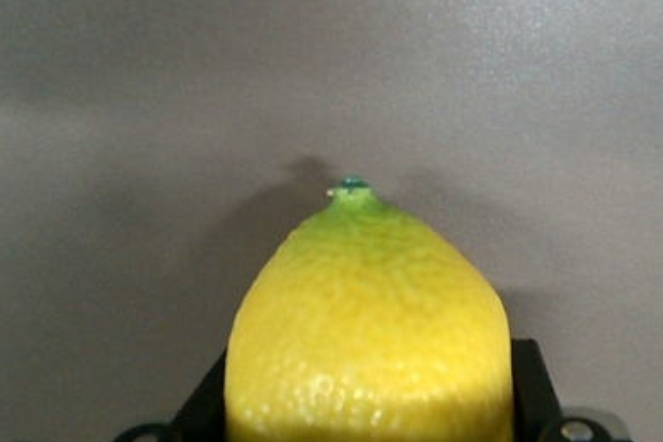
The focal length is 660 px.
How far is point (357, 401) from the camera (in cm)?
11.0
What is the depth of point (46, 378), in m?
0.159
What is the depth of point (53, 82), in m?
0.146
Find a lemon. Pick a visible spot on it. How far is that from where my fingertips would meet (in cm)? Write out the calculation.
Where the fingertips would meet: pixel (383, 366), depth ≈ 16.4 cm
Lemon: pixel (372, 391), depth ≈ 11.1 cm
Ahead = object depth - fingertip depth = 11.1 - 16.4 = -5.3 cm
Right of the fingertips ≈ 0.2 cm
Down from the fingertips ≈ -1.5 cm
Distance = √(ahead² + right² + down²) = √((-5.3)² + 0.2² + (-1.5)²) = 5.5 cm
